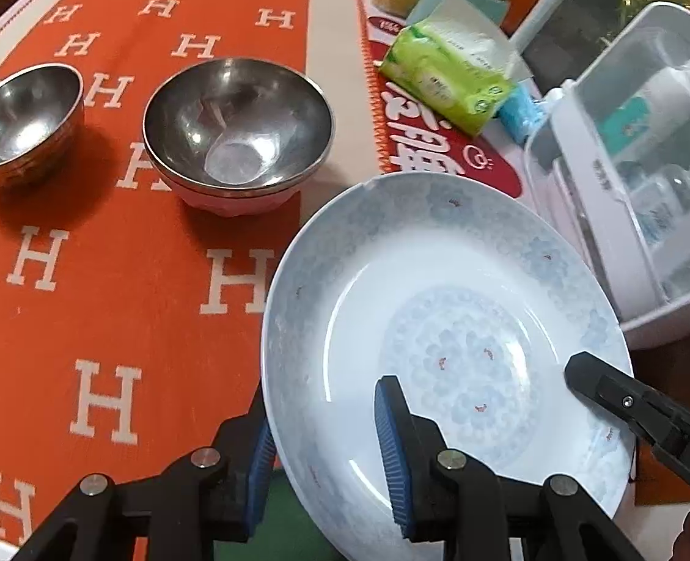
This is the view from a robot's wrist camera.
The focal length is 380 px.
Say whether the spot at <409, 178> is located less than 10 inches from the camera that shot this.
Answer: yes
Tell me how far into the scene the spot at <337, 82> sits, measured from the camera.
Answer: 13.5 inches
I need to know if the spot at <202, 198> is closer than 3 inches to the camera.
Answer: no
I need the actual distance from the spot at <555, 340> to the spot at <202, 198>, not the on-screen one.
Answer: 8.0 inches
